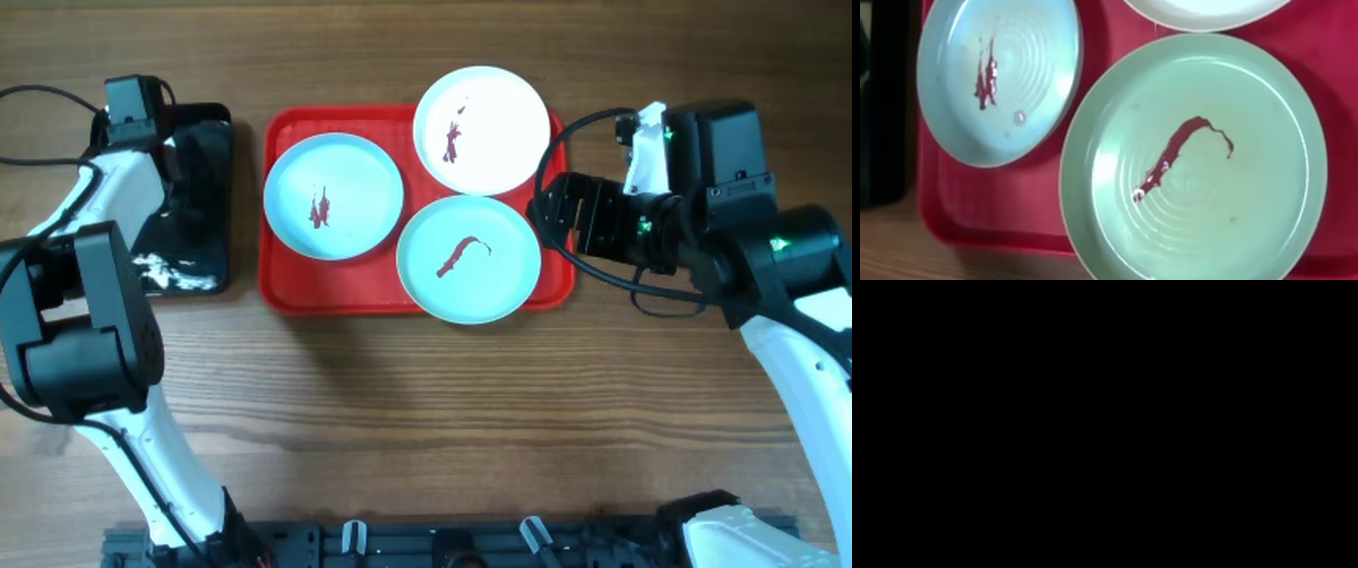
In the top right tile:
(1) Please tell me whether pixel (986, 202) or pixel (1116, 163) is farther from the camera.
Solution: It's pixel (986, 202).
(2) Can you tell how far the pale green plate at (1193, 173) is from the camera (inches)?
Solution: Maybe 13.0 inches.
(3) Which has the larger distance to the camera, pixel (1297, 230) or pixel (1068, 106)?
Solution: Probably pixel (1068, 106).
